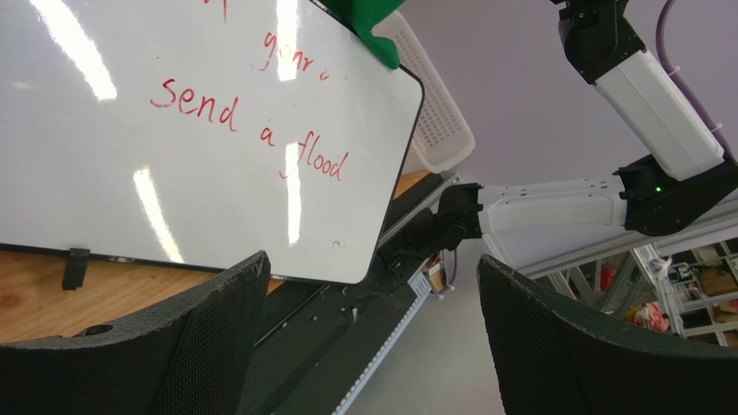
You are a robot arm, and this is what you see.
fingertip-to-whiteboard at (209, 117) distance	268 millimeters
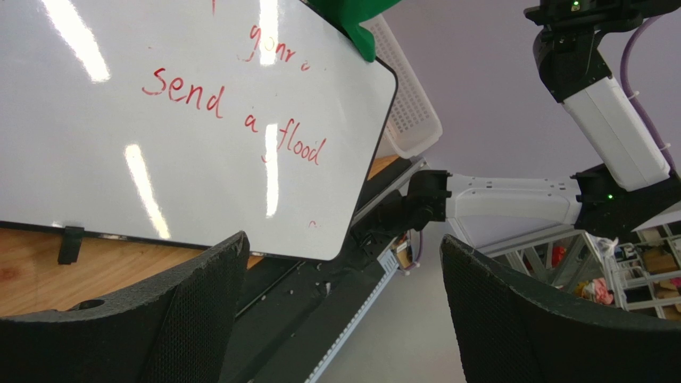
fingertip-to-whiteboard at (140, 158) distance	257 millimeters
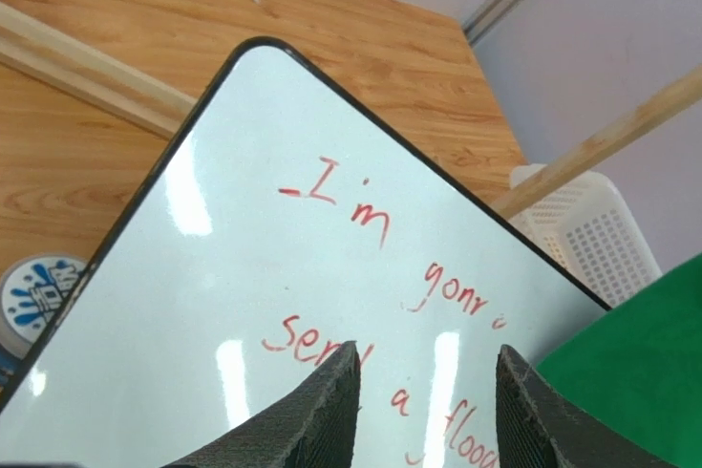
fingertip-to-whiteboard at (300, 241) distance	251 millimeters
